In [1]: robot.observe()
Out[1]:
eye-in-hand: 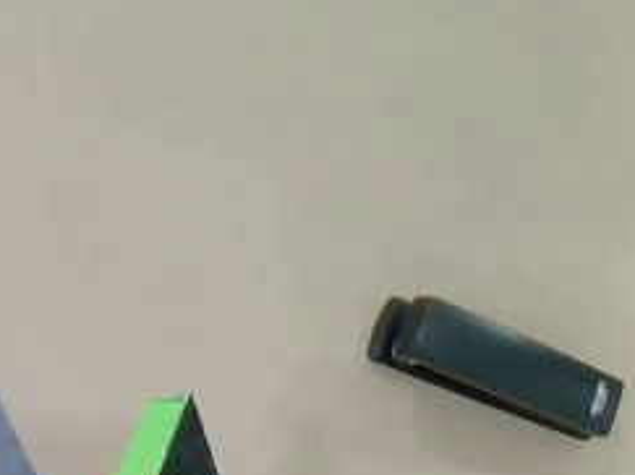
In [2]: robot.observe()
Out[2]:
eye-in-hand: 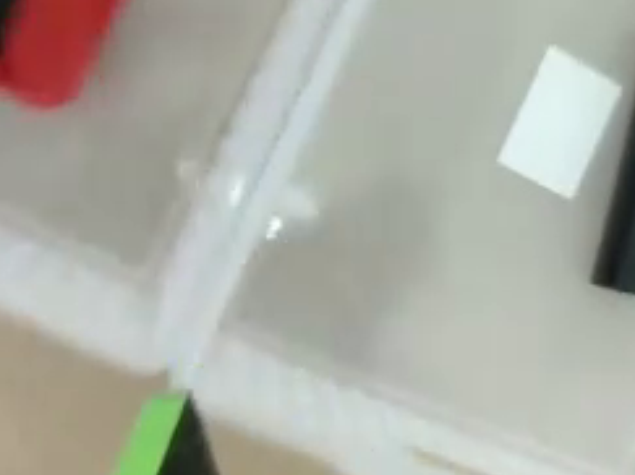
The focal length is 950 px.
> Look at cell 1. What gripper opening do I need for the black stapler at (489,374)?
3.7 cm
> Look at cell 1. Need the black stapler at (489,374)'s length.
12.4 cm
